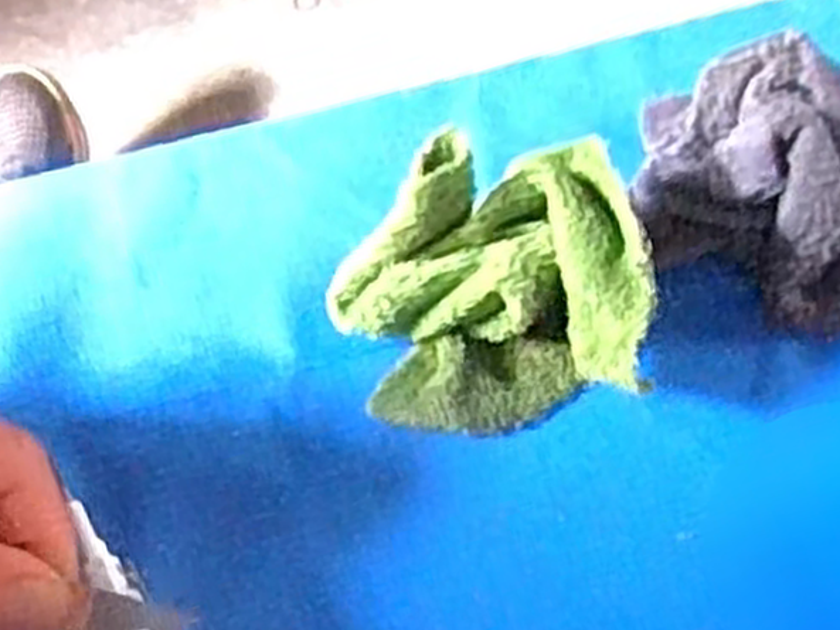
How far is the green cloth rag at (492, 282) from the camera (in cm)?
31.9
